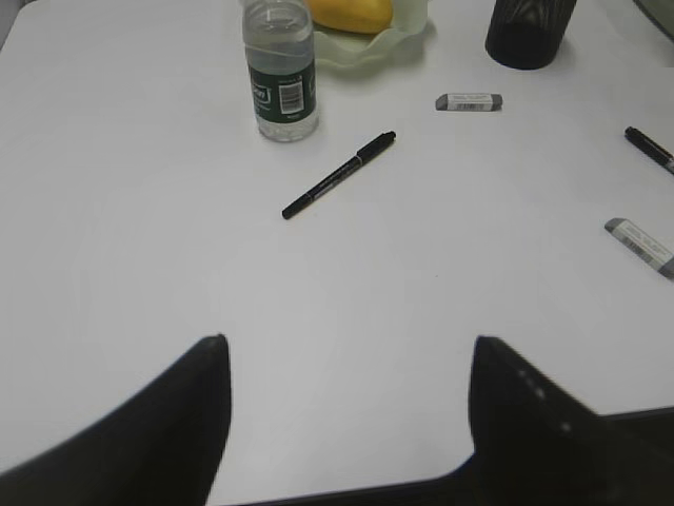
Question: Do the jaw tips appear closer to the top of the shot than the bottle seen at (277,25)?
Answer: No.

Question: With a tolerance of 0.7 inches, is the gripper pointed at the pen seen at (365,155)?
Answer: no

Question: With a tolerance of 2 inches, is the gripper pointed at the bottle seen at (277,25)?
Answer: no

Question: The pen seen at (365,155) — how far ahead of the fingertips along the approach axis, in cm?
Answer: The pen seen at (365,155) is 37.2 centimeters ahead.

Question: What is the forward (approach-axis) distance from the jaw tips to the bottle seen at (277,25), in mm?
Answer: 348 millimeters from the fingertips.

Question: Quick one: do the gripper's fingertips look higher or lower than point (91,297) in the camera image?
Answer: The gripper's fingertips are lower in the camera image.

